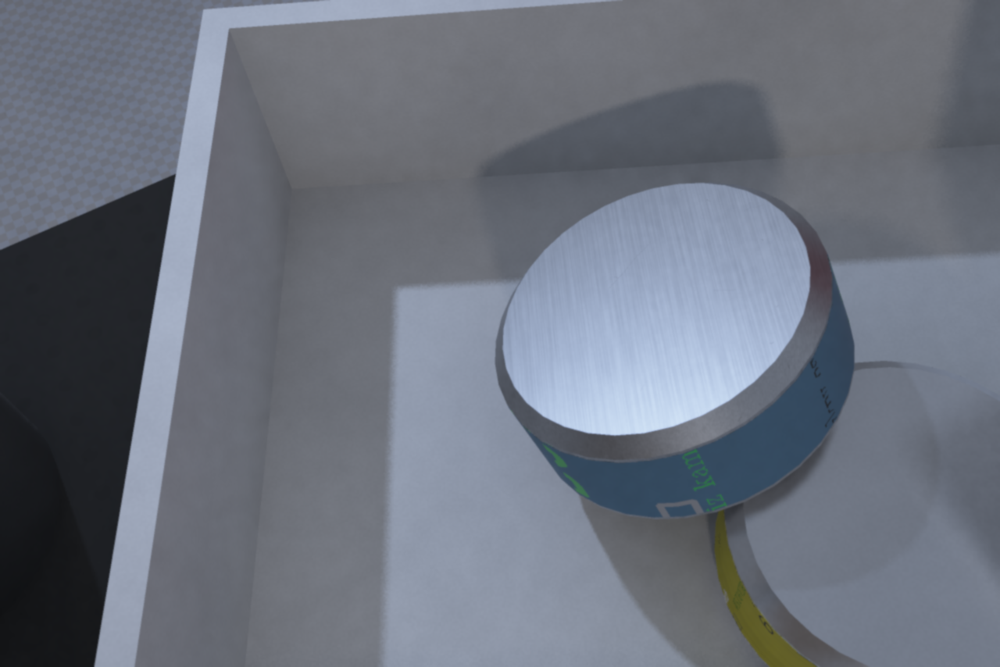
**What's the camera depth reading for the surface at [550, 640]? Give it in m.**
About 0.285 meters.

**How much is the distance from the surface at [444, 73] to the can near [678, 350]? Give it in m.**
About 0.119 meters.

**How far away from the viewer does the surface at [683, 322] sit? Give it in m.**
About 0.257 meters.

